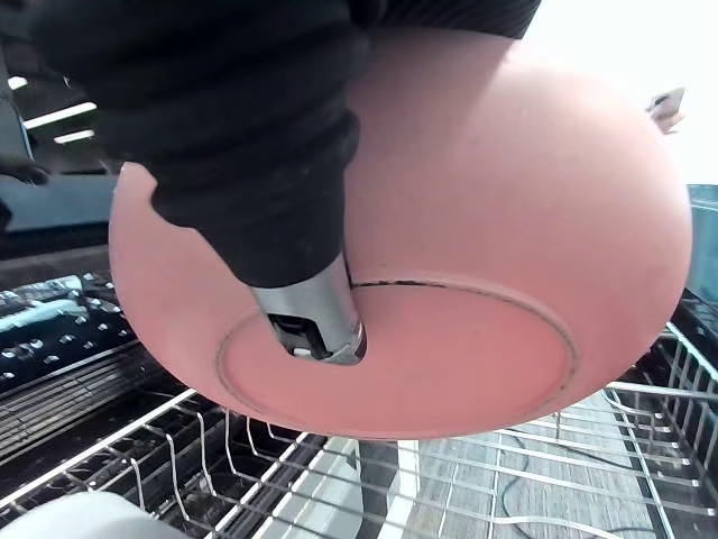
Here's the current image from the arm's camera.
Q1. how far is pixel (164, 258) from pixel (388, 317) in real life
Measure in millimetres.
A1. 69

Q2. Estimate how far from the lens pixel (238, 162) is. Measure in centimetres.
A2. 4.8

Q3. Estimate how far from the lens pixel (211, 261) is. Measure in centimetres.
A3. 9.5

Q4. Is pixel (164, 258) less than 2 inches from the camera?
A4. No.

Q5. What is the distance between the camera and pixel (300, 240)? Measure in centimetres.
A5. 6.3

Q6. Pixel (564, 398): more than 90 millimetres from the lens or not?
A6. Yes.

